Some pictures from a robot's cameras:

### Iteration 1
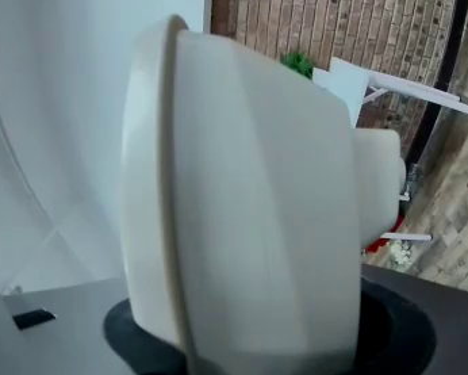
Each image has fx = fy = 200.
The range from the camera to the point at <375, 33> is 70.2 cm.
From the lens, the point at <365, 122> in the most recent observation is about 100.4 cm away.

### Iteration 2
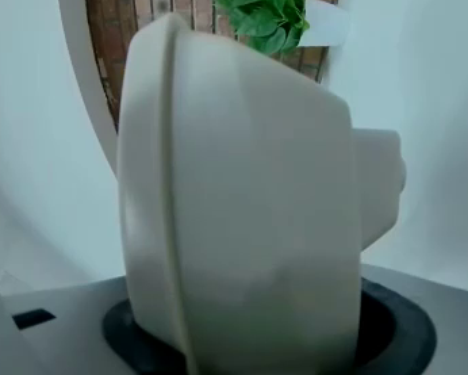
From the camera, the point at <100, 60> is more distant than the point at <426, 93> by 41.6 cm.
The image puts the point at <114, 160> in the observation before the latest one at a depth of 163.5 cm.
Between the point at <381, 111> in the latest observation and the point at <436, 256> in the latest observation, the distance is 18.4 cm.

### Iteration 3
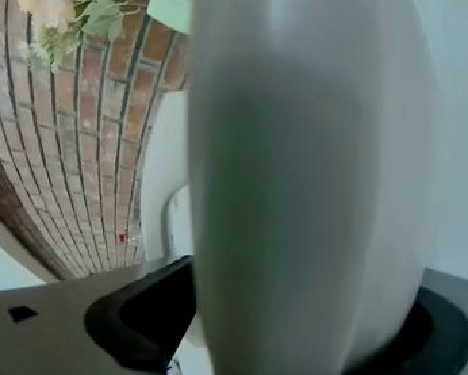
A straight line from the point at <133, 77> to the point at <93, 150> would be 27.3 cm long.
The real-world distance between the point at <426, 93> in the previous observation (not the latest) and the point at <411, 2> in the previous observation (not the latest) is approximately 11.7 cm.
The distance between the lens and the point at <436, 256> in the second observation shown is 12.1 cm.
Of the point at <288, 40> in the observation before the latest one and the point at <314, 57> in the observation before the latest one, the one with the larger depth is the point at <314, 57> in the observation before the latest one.
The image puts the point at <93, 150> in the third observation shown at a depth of 55.0 cm.
